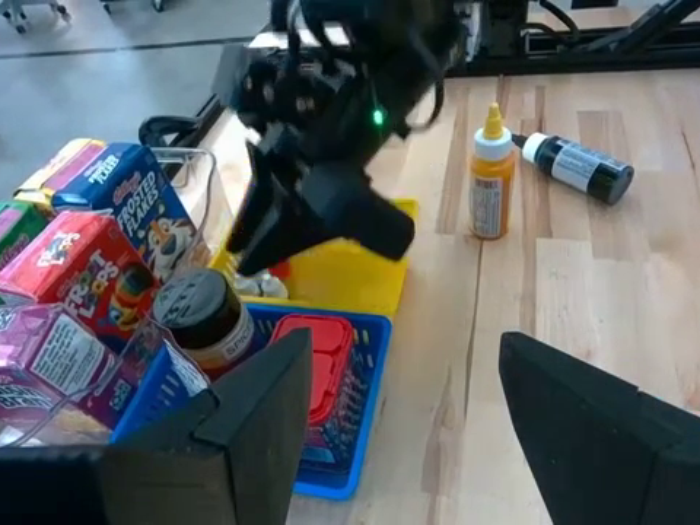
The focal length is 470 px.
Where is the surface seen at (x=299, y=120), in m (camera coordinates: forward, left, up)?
(0.264, 0.028, 0.079)

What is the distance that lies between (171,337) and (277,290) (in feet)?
0.493

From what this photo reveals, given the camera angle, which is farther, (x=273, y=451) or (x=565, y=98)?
(x=565, y=98)

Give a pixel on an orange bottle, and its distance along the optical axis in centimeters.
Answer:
(487,178), 35.6 centimeters

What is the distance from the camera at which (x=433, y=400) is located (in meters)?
0.320

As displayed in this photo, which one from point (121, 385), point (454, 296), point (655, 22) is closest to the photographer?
point (121, 385)

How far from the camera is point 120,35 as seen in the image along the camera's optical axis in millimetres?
3438

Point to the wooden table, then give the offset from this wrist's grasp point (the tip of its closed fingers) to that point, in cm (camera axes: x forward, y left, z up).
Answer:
(652,263), offset (24.9, -22.2, 1.9)

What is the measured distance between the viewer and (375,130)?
0.278 m

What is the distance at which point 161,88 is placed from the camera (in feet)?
9.049

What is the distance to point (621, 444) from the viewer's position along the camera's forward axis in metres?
0.062

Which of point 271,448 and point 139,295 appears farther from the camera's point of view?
point 139,295

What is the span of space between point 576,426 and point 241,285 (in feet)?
1.023

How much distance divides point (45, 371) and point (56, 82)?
11.661 feet

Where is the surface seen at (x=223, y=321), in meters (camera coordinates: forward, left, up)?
(0.268, 0.071, -0.033)

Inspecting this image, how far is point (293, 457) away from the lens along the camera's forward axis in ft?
0.296

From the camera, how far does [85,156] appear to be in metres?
0.363

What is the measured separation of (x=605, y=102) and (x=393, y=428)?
0.421m

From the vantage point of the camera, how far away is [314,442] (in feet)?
0.818

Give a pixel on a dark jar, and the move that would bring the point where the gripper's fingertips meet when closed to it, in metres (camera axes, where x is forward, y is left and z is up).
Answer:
[204, 317], offset (0.148, 0.092, -0.009)

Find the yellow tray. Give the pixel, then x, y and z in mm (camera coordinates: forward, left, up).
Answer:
(353, 277), at (403, -3, -13)

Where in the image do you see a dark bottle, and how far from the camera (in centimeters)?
[576,165], 40.7 centimeters

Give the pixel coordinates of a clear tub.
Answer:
[193, 172]
